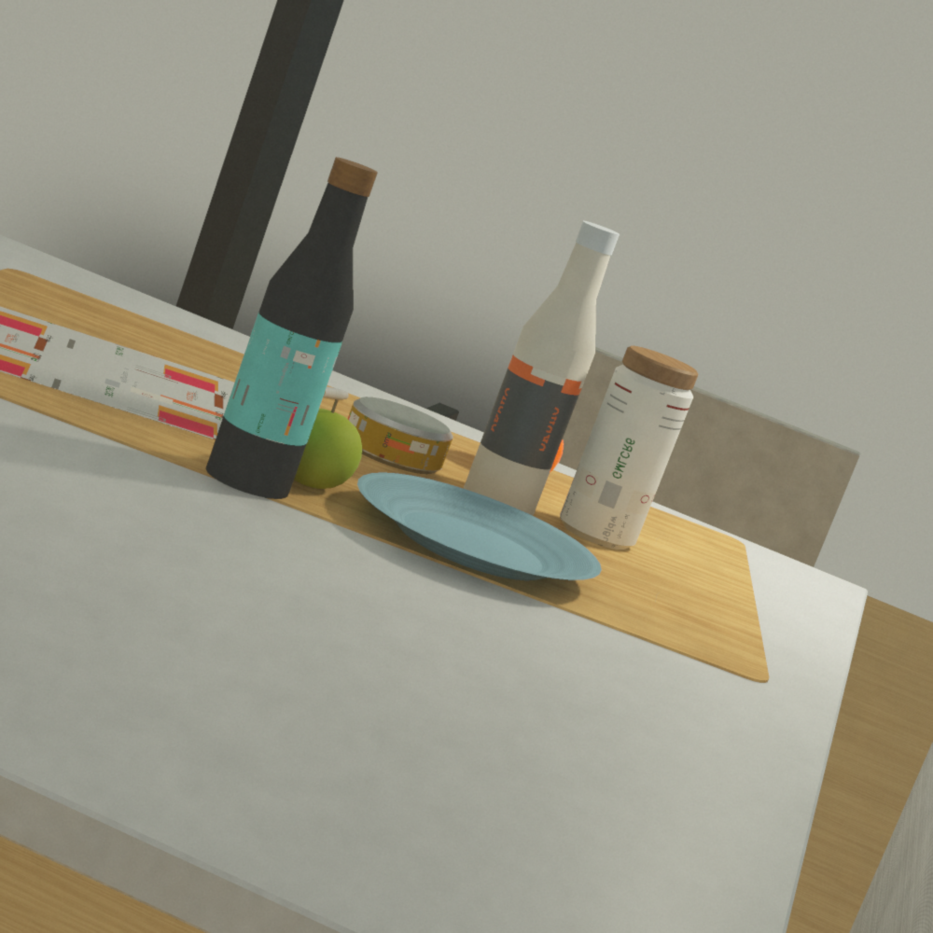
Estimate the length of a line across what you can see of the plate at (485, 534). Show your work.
Physical span ≈ 17.8 cm
Endpoints: (358, 485), (594, 577)
Apparent span = sqrt((594 - 358)^2 + (577 - 485)^2) = 253 px
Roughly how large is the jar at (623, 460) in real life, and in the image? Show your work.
Physical span ≈ 15.6 cm
Endpoints: (592, 541), (665, 354)
Apparent span = sqrt((665 - 592)^2 + (541 - 354)^2) = 201 px
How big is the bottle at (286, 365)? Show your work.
Physical span ≈ 23.4 cm
Endpoints: (243, 492), (357, 163)
Apparent span = sqrt((357 - 243)^2 + (492 - 163)^2) = 348 px
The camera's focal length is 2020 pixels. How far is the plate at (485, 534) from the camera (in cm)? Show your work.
Depth = focal length * physical span / apparent span = 2020 * 17.8 / 253 = 142.1 cm
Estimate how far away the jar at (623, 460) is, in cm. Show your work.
Depth = focal length * physical span / apparent span = 2020 * 15.6 / 201 = 156.8 cm
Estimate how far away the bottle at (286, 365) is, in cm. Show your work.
Depth = focal length * physical span / apparent span = 2020 * 23.4 / 348 = 135.8 cm
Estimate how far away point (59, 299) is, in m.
1.751
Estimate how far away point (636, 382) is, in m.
1.559
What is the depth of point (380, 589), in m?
1.275
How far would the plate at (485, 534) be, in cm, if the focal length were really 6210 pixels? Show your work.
Depth = focal length * physical span / apparent span = 6210 * 17.8 / 253 = 436.9 cm
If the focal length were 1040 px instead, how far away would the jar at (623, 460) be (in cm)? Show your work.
Depth = focal length * physical span / apparent span = 1040 * 15.6 / 201 = 80.7 cm
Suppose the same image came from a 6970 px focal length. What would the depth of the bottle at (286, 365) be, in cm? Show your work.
Depth = focal length * physical span / apparent span = 6970 * 23.4 / 348 = 468.7 cm
